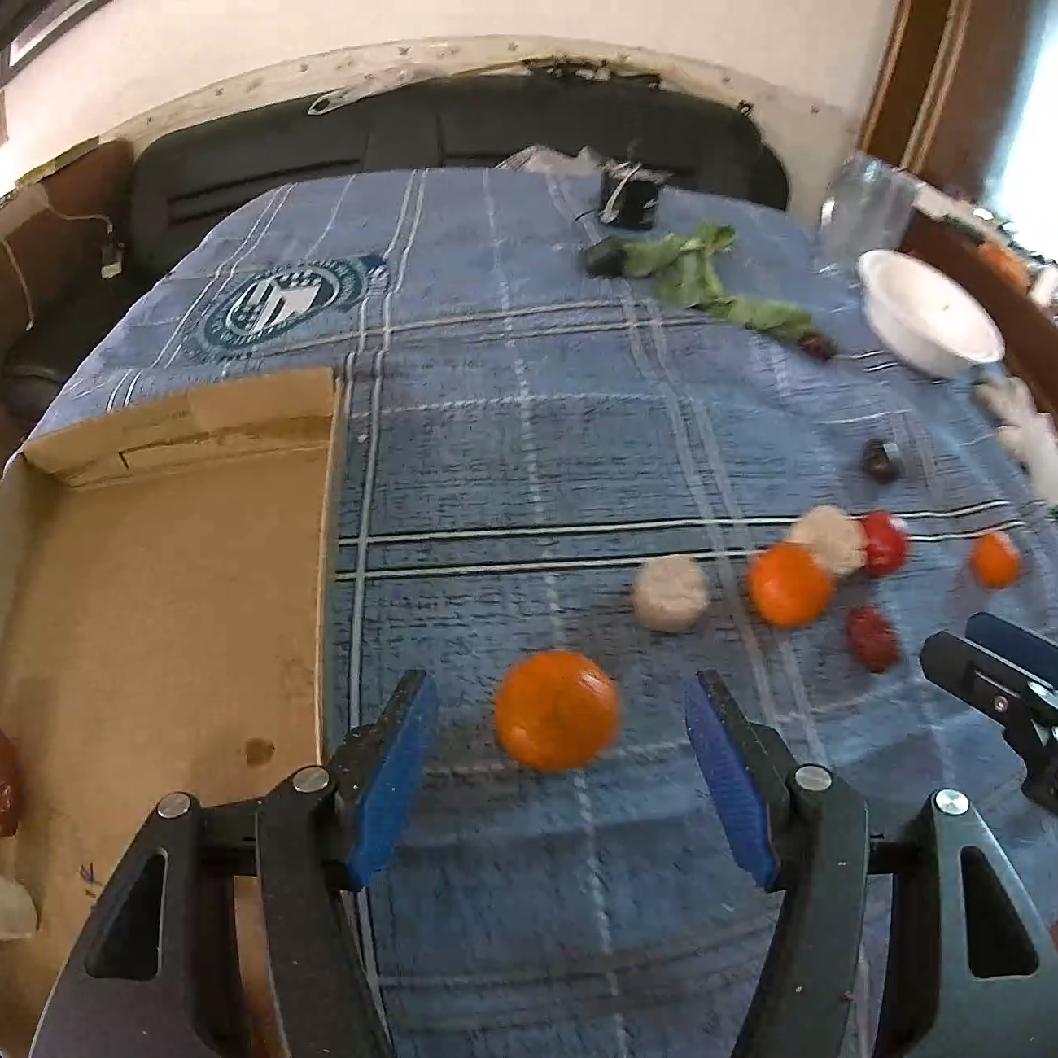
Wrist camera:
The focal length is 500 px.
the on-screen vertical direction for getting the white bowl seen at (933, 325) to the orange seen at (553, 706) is down
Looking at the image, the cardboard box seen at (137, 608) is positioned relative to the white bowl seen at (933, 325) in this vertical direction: down.
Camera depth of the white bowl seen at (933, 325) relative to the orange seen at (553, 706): farther.
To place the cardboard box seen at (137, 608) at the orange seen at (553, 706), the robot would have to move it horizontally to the right in the image.
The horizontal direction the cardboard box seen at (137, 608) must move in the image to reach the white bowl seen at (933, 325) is right.
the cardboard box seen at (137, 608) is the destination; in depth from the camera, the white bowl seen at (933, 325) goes closer
